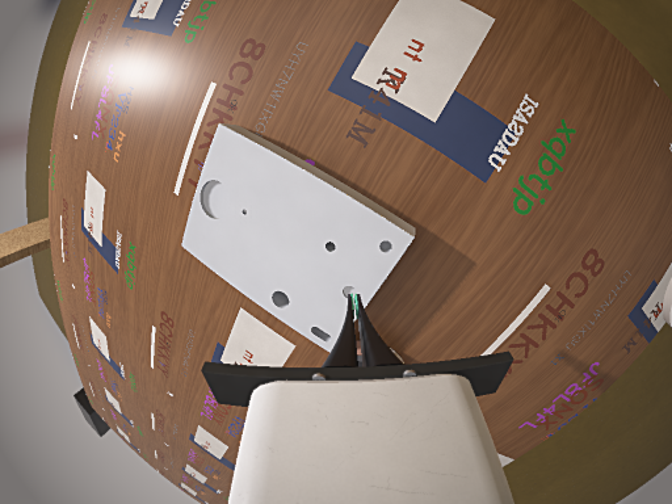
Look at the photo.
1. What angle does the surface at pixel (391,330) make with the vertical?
90 deg
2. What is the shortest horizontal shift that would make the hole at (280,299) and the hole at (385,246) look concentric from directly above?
12cm
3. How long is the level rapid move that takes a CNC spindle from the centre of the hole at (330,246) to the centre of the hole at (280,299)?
8cm
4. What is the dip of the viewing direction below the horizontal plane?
65 deg
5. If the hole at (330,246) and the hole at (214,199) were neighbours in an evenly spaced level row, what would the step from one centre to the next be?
12cm
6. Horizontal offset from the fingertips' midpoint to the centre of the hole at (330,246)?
4cm
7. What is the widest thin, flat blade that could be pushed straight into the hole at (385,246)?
1cm
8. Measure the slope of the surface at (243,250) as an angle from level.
0 deg
